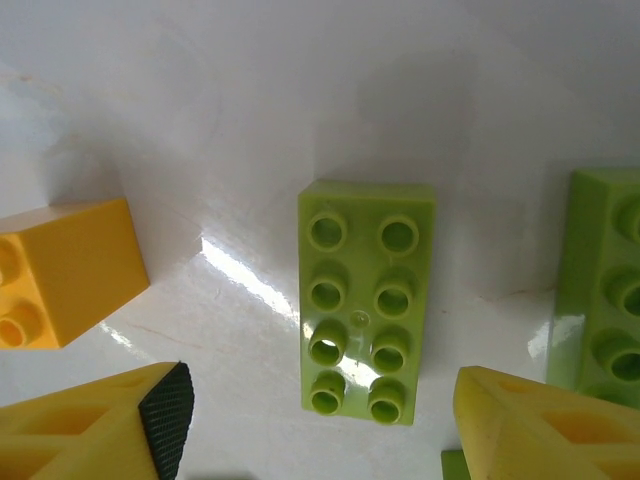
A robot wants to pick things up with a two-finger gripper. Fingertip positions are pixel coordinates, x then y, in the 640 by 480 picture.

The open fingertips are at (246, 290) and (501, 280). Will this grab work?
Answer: Yes

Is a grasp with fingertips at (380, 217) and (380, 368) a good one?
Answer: No

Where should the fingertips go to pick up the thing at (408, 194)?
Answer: [[274, 288], [462, 305]]

